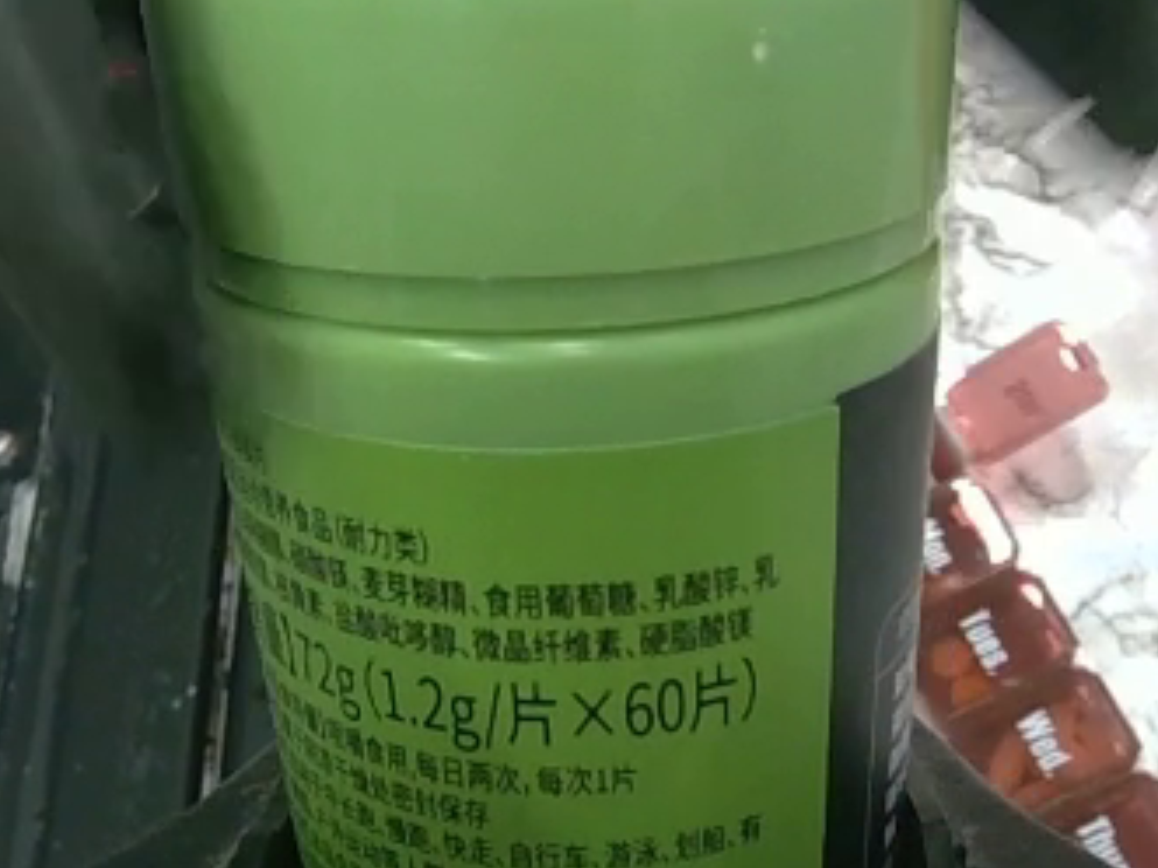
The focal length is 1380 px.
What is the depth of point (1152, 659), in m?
0.349
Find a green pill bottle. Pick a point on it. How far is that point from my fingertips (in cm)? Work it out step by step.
Where the fingertips would meet: at (621, 735), depth ≈ 14.9 cm
Green pill bottle: at (565, 194), depth ≈ 6.6 cm
Ahead = object depth − fingertip depth = 6.6 − 14.9 = -8.3 cm
Right of the fingertips ≈ 0.1 cm
Down from the fingertips ≈ -3.7 cm
Total distance = √(ahead² + right² + down²) = √((-8.3)² + 0.1² + (-3.7)²) = 9.1 cm
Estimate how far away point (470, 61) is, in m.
0.063
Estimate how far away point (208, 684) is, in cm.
39.8
